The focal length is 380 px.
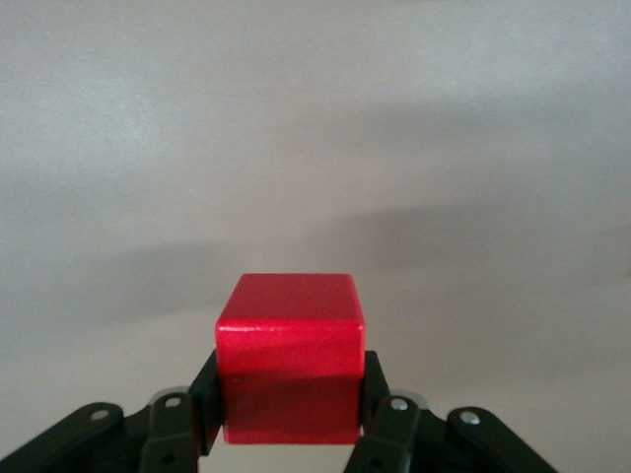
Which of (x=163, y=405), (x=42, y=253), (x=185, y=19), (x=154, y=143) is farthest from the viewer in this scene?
(x=42, y=253)

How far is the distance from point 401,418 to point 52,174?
30.8 centimetres

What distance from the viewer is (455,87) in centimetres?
28.6

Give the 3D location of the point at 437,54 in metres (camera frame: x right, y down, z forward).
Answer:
(0.087, -0.137, 0.279)

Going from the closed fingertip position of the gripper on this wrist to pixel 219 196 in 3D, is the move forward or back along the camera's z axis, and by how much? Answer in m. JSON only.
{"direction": "forward", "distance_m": 0.138}

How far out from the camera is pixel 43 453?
3.56 inches

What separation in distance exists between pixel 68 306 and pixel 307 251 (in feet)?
0.689

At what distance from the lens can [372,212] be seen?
313 mm

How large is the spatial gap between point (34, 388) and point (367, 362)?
35.5 centimetres

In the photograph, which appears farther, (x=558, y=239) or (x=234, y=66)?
(x=558, y=239)

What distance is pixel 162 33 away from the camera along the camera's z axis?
0.265 meters

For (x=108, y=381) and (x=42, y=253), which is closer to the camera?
(x=42, y=253)

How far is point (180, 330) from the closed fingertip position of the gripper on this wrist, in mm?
206

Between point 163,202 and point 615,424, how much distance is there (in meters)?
0.496

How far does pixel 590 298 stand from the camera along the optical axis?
0.349 metres

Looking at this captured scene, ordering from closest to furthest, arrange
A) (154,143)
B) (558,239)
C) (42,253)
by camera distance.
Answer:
1. (154,143)
2. (42,253)
3. (558,239)

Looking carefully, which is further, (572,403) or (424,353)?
(572,403)

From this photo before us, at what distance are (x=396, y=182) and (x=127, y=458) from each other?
0.256 metres

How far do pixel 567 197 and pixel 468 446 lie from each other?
29.2cm

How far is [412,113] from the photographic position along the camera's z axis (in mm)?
291

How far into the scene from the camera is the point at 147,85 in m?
0.275

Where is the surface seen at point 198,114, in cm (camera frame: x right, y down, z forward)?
(-8.9, -9.4, 28.3)

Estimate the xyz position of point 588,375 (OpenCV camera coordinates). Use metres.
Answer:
(0.268, 0.134, 0.376)

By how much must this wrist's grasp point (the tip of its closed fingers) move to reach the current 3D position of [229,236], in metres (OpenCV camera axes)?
(-0.063, -0.066, 0.148)

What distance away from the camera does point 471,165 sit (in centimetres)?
30.5

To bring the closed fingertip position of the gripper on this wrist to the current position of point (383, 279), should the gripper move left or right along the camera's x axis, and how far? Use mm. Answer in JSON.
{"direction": "right", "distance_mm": 66}

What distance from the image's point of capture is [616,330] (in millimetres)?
361
